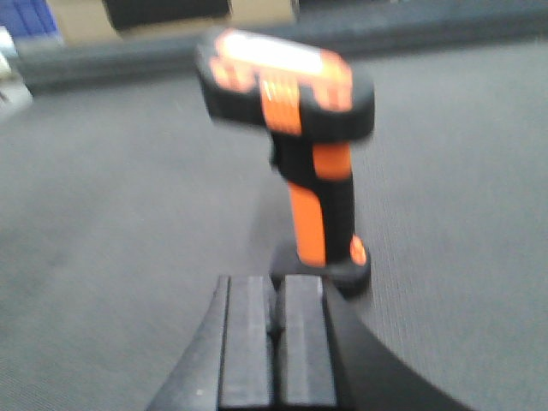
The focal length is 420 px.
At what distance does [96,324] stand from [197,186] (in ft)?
0.67

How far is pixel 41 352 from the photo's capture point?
32.0 centimetres

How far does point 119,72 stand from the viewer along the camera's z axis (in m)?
0.89

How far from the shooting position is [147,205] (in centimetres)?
48.0

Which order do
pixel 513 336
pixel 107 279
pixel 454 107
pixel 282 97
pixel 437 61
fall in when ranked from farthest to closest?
1. pixel 437 61
2. pixel 454 107
3. pixel 107 279
4. pixel 513 336
5. pixel 282 97

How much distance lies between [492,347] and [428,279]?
6.6 cm

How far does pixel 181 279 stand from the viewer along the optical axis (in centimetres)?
36.7

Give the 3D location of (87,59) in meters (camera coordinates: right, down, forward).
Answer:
(-0.386, -0.272, 0.876)

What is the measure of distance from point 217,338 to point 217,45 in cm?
21.0

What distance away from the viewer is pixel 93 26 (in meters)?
0.86

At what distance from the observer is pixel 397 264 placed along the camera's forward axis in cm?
34.8

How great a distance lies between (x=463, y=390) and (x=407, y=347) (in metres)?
0.04

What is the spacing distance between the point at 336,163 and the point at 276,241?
0.14m

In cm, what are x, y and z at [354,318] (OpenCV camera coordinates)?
(1.7, 2.8, 9.5)

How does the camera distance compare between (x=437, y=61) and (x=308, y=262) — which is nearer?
(x=308, y=262)

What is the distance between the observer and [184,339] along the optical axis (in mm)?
312

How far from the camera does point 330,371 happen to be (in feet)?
0.25

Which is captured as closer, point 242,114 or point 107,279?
point 242,114

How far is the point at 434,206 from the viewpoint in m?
0.40

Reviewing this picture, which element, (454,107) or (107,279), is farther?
(454,107)

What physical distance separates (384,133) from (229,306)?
0.49 meters

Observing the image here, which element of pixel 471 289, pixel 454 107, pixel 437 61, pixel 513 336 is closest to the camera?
pixel 513 336

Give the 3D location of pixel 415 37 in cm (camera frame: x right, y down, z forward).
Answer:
(25.3, -28.1, 77.7)
